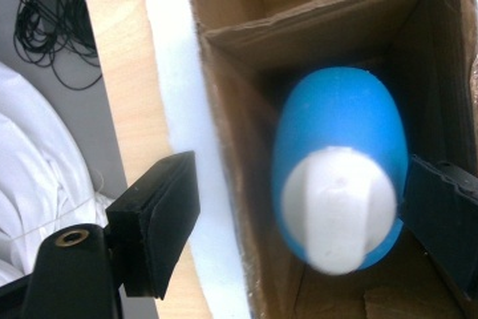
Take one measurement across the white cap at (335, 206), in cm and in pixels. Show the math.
Real size ≈ 3.2 cm
Edge pixels: (296, 167), (376, 247)
Size in the image = √((376 − 296)² + (247 − 167)²) = 113 px
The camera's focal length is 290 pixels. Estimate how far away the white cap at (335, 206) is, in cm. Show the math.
Distance from the camera = focal length × real size ÷ size in the image = 290 × 3.2 ÷ 113 = 8.2 cm
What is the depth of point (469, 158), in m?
0.105
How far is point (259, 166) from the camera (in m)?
0.147
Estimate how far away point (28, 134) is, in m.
1.117
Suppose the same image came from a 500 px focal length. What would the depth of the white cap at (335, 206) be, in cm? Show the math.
Distance from the camera = focal length × real size ÷ size in the image = 500 × 3.2 ÷ 113 = 14.2 cm
